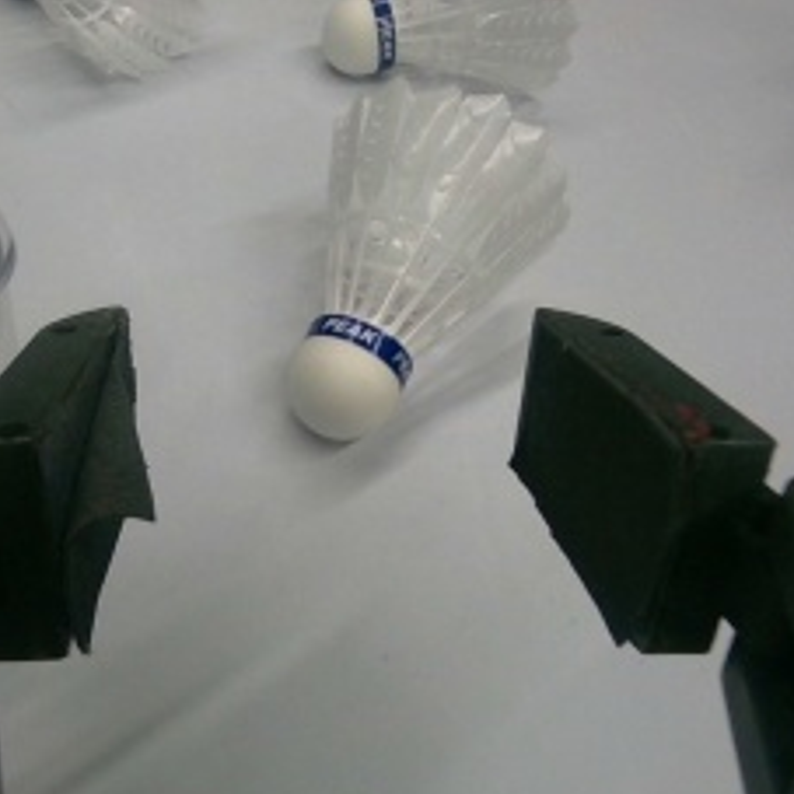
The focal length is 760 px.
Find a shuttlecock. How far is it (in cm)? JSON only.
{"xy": [487, 40], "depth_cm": 25.2}
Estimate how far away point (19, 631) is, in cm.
8.3
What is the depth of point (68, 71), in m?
0.244
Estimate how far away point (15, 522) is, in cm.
7.8
